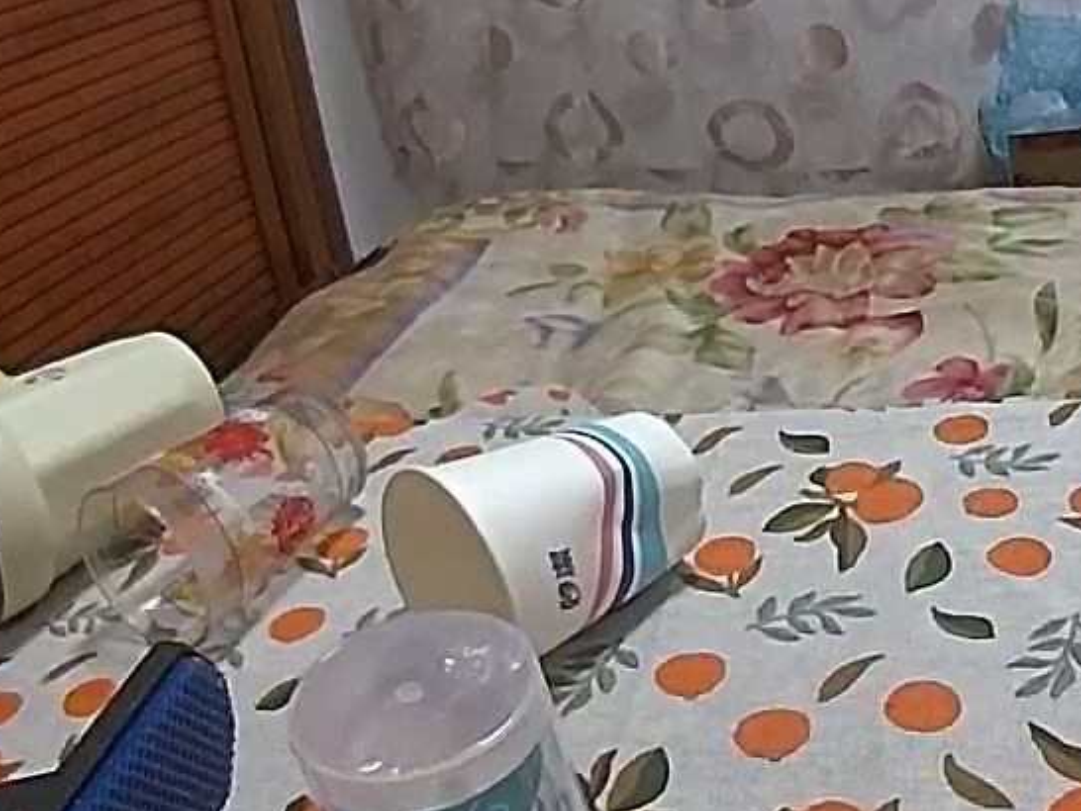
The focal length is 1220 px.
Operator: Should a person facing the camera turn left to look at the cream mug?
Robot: no
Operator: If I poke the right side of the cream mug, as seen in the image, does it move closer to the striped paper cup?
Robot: no
